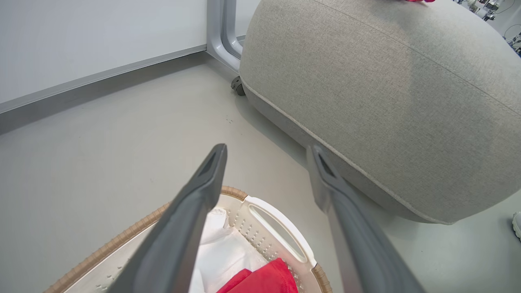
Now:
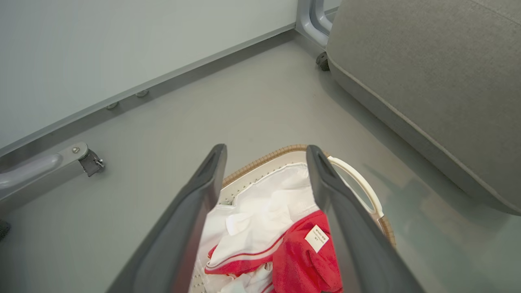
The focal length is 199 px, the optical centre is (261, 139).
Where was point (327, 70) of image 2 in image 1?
[243, 95]
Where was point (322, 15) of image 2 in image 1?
[234, 39]
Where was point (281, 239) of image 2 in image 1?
out of view
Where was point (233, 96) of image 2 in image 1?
[129, 124]
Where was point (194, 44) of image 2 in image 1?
[66, 58]
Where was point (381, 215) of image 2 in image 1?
[314, 263]
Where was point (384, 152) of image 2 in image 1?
[307, 177]
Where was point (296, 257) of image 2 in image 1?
out of view
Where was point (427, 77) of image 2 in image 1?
[337, 99]
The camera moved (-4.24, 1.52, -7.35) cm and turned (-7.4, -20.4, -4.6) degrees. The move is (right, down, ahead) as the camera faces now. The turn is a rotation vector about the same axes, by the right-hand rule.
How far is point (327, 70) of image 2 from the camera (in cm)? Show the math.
Same point in image 1: (243, 95)
Lens distortion: small
Corrected for the turn = (243, 95) rotated by (7.4, 20.4, 4.6) degrees = (321, 66)
Disparity in x = 321 − 327 = -6 px, too small to triangulate
Depth ≈ 65.7 cm
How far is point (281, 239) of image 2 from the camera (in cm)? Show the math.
Same point in image 1: out of view, so can't triangulate
Depth ≈ 32.1 cm
